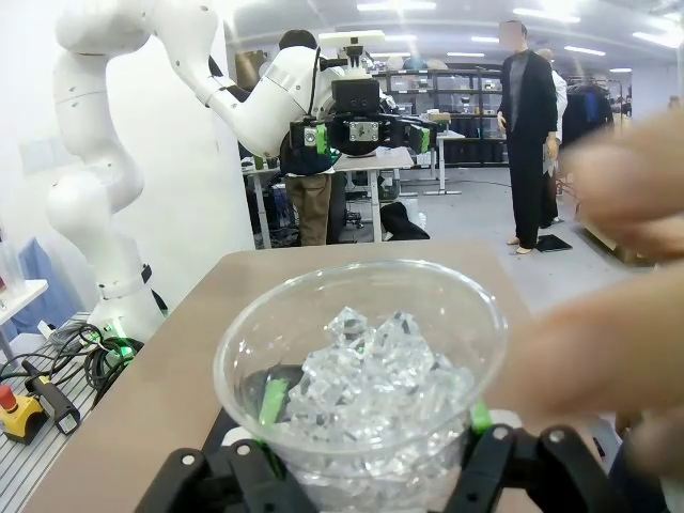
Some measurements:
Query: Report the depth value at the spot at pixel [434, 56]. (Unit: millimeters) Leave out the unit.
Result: 4972
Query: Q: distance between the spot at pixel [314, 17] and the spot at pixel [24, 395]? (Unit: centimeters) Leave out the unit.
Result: 549.8
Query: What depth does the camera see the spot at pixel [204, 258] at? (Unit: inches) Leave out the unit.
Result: 74.8
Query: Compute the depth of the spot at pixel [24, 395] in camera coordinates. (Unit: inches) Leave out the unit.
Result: 23.4
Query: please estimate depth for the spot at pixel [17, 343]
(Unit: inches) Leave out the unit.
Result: 47.2
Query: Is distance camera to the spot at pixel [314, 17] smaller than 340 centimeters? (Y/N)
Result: N
